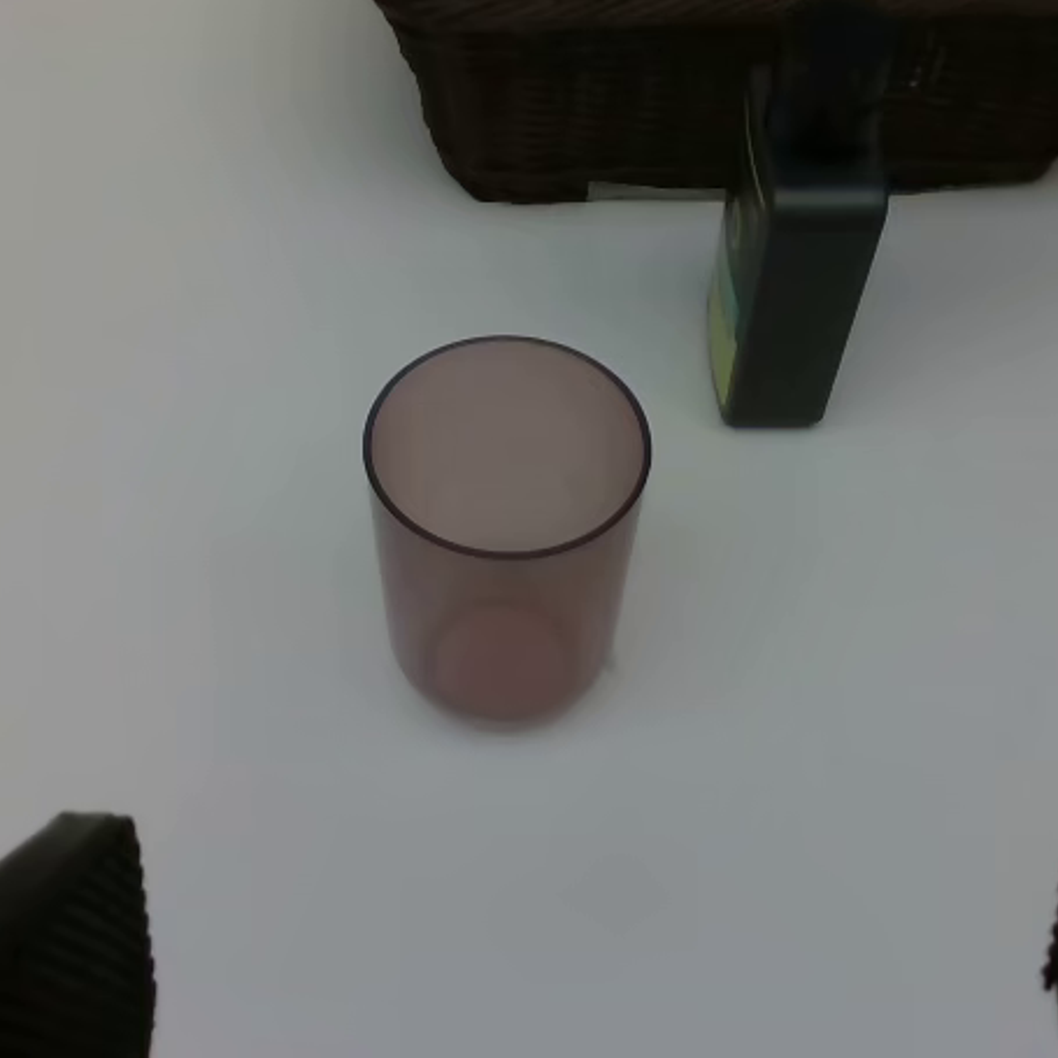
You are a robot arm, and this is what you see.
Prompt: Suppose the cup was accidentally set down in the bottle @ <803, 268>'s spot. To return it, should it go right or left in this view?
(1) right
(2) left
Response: 2

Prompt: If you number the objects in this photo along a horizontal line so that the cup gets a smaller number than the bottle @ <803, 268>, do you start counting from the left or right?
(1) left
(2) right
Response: 1

